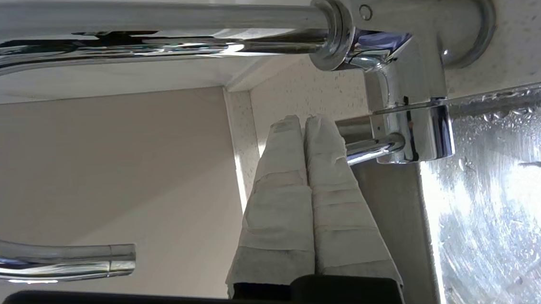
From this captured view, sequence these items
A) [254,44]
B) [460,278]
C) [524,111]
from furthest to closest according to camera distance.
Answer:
[460,278] > [524,111] > [254,44]

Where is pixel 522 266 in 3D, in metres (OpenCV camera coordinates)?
(0.318, 0.145, 0.388)

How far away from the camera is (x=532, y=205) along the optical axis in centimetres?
36.5

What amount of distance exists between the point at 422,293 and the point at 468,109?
1.023ft

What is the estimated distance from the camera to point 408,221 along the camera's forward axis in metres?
0.513

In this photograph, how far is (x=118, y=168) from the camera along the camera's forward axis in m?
0.503

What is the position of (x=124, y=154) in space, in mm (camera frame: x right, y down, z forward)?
(-241, 4, 507)

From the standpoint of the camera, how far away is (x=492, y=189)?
0.402 metres

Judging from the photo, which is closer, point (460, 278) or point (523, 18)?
point (523, 18)

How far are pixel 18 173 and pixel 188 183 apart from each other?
247 mm

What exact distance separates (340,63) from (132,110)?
0.444 metres

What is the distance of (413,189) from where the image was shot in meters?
0.511

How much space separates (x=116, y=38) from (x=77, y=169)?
43.9 cm

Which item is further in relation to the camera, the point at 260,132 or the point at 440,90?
the point at 260,132

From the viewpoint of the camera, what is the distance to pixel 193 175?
1.793 feet

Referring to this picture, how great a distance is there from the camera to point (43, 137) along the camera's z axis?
467 mm

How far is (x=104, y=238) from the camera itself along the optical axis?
1.610ft

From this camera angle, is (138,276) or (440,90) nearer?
(440,90)

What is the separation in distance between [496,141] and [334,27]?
1.143 feet

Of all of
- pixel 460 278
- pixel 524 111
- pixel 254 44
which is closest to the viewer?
pixel 254 44

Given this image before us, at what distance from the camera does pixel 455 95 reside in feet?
0.703

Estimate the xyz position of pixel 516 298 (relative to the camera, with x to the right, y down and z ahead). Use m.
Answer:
(0.320, 0.190, 0.400)

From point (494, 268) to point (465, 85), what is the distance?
0.342m
